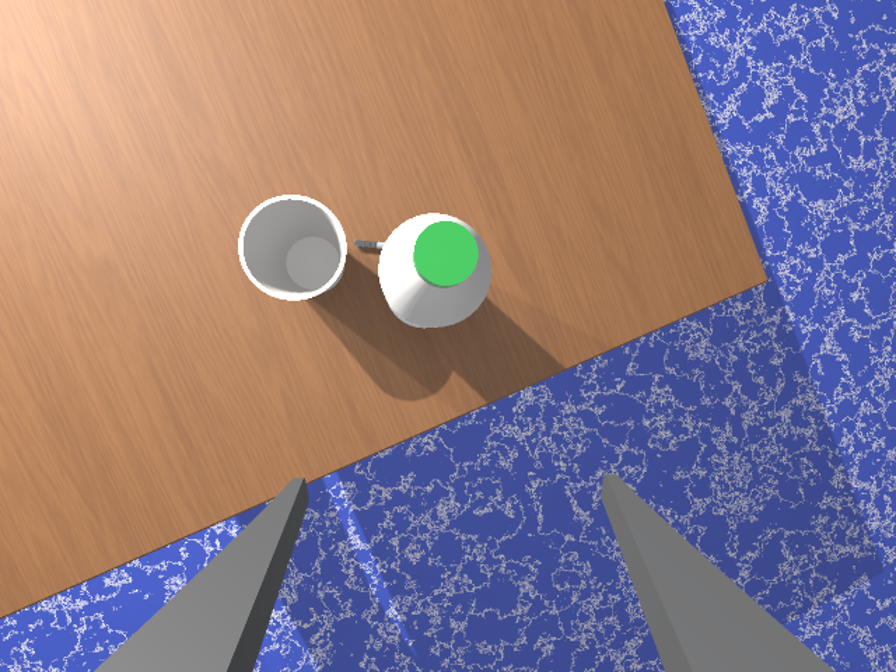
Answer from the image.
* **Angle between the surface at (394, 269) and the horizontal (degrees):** 63 degrees
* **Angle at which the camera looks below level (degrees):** 84 degrees
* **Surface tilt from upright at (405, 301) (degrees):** 27 degrees
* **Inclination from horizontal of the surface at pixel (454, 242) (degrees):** 0 degrees
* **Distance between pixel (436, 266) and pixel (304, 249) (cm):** 22.8 centimetres
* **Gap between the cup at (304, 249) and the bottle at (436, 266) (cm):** 2.8 centimetres
